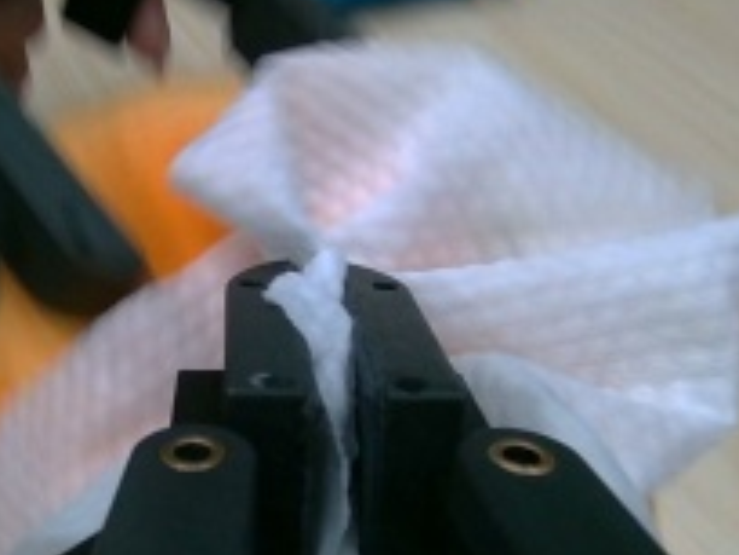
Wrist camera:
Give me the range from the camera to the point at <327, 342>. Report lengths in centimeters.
9.4
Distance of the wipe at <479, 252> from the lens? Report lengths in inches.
5.1
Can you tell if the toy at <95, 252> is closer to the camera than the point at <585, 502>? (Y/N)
N
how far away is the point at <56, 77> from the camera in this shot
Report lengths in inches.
11.9
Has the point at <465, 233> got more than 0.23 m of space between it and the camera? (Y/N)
N
